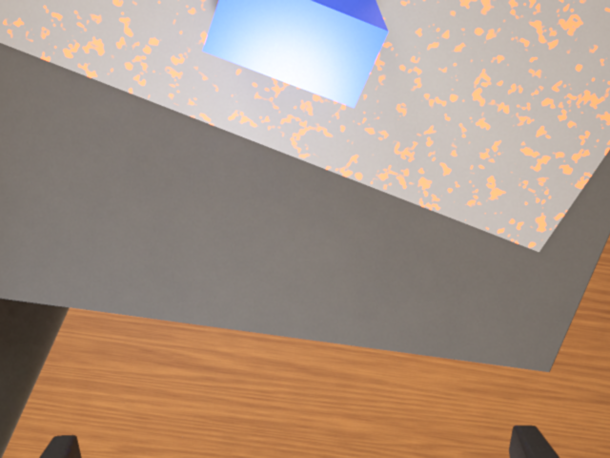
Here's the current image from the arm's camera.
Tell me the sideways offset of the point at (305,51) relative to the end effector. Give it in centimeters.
1.0 centimeters to the right
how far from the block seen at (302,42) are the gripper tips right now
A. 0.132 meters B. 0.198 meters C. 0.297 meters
C
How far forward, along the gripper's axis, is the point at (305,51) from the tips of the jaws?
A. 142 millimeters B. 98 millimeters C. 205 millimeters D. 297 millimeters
D
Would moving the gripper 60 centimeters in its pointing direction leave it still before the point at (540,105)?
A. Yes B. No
B
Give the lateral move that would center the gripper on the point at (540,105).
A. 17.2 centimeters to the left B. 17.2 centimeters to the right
B
